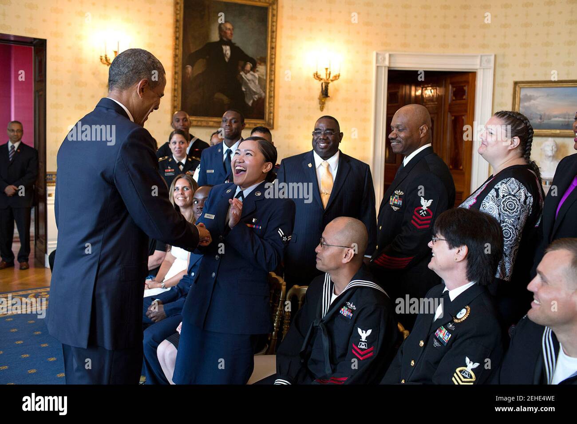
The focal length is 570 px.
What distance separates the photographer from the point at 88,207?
219 cm

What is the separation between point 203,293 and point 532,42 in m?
7.58

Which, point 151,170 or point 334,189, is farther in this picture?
point 334,189

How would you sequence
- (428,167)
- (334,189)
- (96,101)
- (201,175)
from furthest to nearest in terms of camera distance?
(96,101)
(201,175)
(334,189)
(428,167)

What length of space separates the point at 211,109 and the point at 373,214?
412 cm

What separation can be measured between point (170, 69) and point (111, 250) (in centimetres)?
600

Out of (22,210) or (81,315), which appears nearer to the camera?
(81,315)

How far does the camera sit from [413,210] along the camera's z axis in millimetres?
3330

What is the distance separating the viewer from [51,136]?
7328mm

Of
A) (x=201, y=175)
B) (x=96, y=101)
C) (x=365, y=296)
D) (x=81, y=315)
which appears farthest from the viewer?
(x=96, y=101)

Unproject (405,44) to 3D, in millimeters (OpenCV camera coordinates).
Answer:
(1778, -2558, 8680)

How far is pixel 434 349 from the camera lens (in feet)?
7.38

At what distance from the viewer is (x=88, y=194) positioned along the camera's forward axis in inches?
86.0

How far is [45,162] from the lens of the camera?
739 cm

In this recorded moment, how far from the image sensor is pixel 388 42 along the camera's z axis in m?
8.64

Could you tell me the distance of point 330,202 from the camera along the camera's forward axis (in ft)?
14.6

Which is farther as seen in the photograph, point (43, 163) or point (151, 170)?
point (43, 163)

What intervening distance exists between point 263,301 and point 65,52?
5772mm

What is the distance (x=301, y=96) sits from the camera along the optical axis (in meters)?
8.44

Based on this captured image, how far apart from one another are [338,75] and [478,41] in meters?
2.26

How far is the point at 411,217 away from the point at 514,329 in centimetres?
127

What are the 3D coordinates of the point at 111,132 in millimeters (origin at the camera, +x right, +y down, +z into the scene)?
(-680, -305, 2186)

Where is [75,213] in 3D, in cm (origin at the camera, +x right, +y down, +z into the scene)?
(-83, 1, 221)
